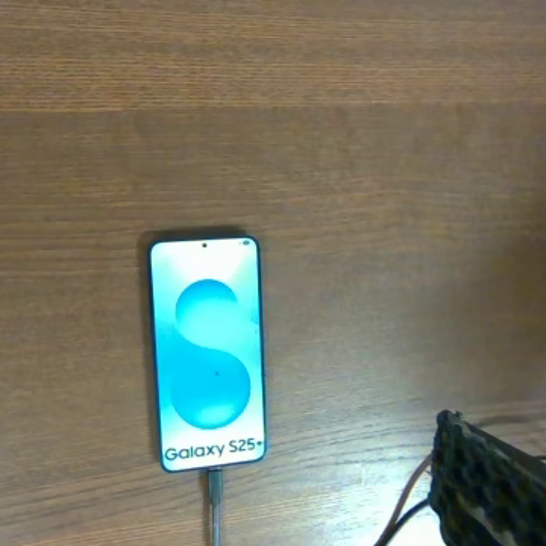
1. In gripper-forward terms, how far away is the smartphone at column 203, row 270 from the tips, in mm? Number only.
223
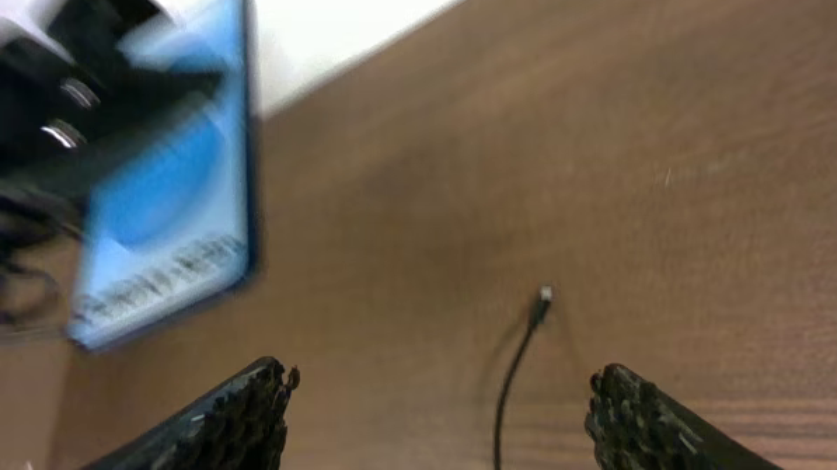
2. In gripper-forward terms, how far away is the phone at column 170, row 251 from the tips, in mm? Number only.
54
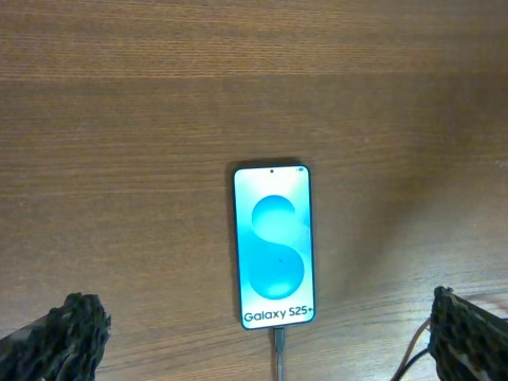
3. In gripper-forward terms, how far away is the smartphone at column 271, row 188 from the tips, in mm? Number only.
223
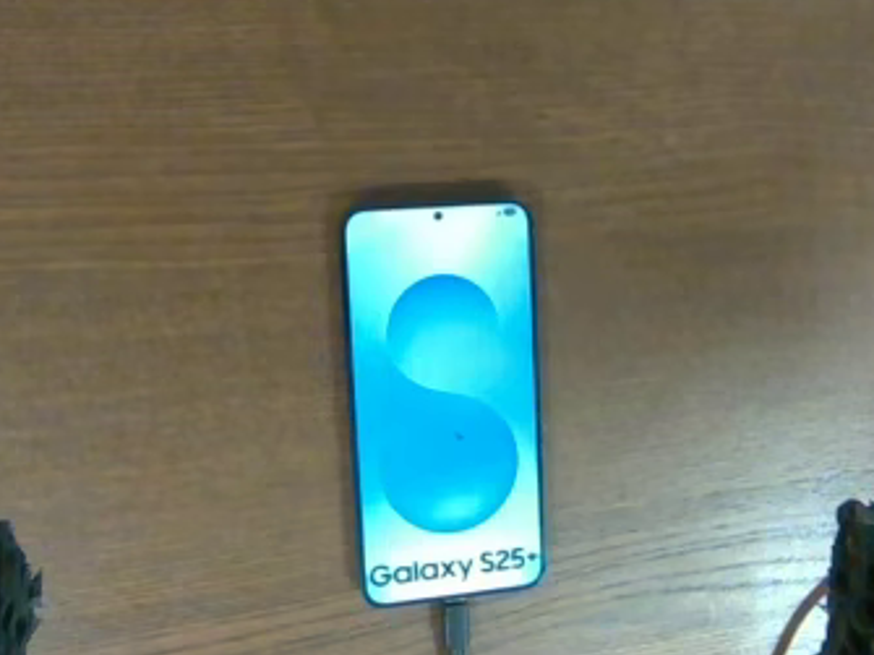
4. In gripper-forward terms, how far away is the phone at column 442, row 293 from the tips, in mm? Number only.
219
